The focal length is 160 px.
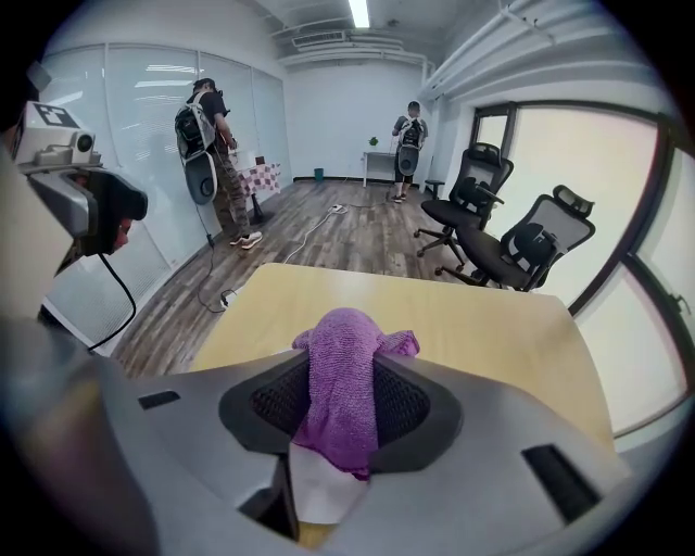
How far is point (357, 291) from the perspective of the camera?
8.66 inches

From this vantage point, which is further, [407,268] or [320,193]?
[320,193]

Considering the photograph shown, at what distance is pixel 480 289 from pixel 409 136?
9.102ft

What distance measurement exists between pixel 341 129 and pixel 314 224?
2.659 metres

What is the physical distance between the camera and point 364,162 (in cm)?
334.5

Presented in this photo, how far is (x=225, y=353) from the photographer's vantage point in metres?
0.153

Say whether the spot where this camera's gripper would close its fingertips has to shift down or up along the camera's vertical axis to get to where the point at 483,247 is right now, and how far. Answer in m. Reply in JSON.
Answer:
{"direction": "up", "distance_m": 0.215}

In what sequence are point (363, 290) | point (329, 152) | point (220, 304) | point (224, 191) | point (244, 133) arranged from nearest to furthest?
point (363, 290) → point (220, 304) → point (224, 191) → point (244, 133) → point (329, 152)

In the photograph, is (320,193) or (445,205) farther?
(320,193)

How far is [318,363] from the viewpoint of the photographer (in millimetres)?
82

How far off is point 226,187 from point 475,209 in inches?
99.70

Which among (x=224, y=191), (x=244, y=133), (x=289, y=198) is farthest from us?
(x=289, y=198)

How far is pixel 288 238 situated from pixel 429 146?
3319mm

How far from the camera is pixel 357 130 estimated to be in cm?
287.2

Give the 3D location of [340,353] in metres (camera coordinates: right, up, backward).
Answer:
(-0.001, -0.044, -0.084)

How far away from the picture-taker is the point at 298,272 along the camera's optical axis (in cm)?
25.2

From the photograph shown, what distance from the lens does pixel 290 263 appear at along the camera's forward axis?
4.801 ft

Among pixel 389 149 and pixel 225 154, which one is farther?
pixel 389 149

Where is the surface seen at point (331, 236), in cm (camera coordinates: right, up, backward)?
(-11.1, 40.8, -180.2)

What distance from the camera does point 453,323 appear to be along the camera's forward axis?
177 millimetres

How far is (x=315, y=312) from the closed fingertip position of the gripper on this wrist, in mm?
95

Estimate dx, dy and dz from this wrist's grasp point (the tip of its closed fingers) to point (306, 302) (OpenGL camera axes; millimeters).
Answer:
(-38, 14, -102)

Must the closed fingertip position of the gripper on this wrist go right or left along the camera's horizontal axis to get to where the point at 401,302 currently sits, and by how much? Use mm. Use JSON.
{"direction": "right", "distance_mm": 84}

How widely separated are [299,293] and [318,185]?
12.594 ft

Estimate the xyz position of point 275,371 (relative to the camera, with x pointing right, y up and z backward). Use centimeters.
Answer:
(-3.2, -4.8, -6.9)

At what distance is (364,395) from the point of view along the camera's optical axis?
73mm

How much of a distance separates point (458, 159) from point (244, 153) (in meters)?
3.101
